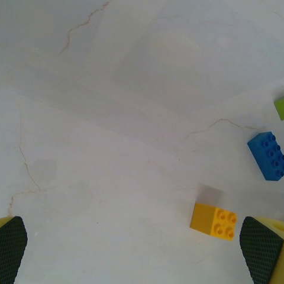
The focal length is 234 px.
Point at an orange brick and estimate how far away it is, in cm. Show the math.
Pixel: (213, 221)
Opposite edges: (192, 215), (234, 227)
Size in the image = √((234 - 192)² + (227 - 215)²) = 44 px
Physical size ≈ 4.8 cm
Depth = focal length · physical size / size in the image = 234 · 4.8 / 44 = 25.5 cm
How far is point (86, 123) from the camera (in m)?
0.254
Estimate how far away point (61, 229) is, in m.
0.233
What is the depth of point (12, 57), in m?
0.234
